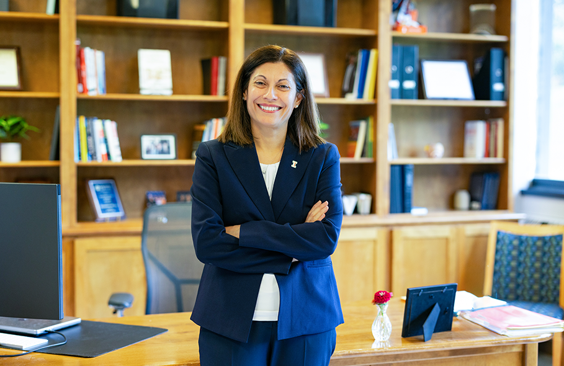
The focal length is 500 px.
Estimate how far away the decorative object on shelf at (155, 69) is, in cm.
327.0
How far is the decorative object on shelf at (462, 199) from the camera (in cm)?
389.1
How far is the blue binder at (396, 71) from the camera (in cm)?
353.5
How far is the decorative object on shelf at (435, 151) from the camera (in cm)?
374.8
